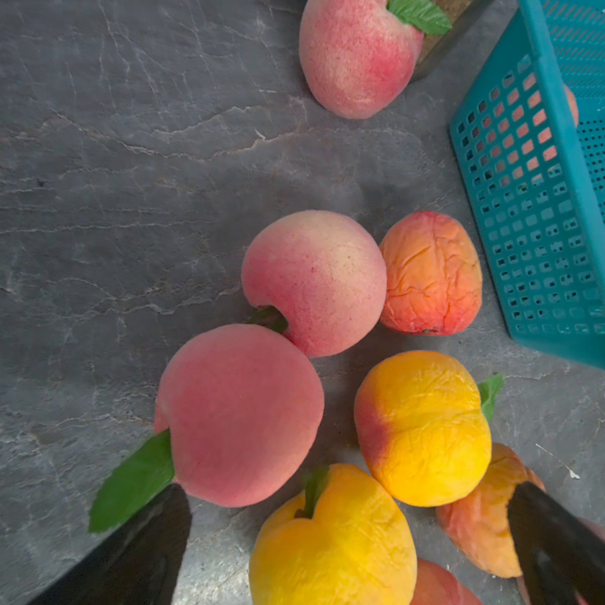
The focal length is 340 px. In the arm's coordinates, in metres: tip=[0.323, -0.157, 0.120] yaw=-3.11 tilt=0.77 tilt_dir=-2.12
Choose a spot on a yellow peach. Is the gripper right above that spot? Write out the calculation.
Yellow peach: pixel (334, 540)
Where the gripper would land: (293, 457)
Gap right in the picture ≈ 0.020 m
Gap up in the picture ≈ -0.035 m
Picture right, in the arm's axes = (cos(yaw), sin(yaw)) = (cos(-3.11), sin(-3.11)) = (-1.000, -0.032)
Picture up, in the arm's axes = (-sin(yaw), cos(yaw)) = (0.032, -1.000)
Move = gap right × picture right + gap up × picture up = 0.020 × (-1.000, -0.032) + (-0.035) × (0.032, -1.000) = (-0.021, 0.034) m
New position = tip + move = (0.323, -0.157) + (-0.021, 0.034) = (0.302, -0.123) m
Distance to move = √((-0.021)² + 0.034²) = 0.040 m
Lined up (within 0.02 m)? 0.040 ≥ 0.02, so no
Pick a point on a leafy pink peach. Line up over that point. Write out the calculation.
Leafy pink peach: pixel (239, 414)
Where the gripper would land: (293, 457)
Gap right in the picture ≈ -0.022 m
Gap up in the picture ≈ 0.018 m
Picture right, in the arm's axes = (cos(yaw), sin(yaw)) = (cos(-3.11), sin(-3.11)) = (-1.000, -0.032)
Picture up, in the arm's axes = (-sin(yaw), cos(yaw)) = (0.032, -1.000)
Move = gap right × picture right + gap up × picture up = -0.022 × (-1.000, -0.032) + 0.018 × (0.032, -1.000) = (0.023, -0.017) m
New position = tip + move = (0.323, -0.157) + (0.023, -0.017) = (0.346, -0.174) m
Distance to move = √(0.023² + (-0.017)²) = 0.029 m
Lined up already (within 0.02 m)? 0.029 ≥ 0.02, so no
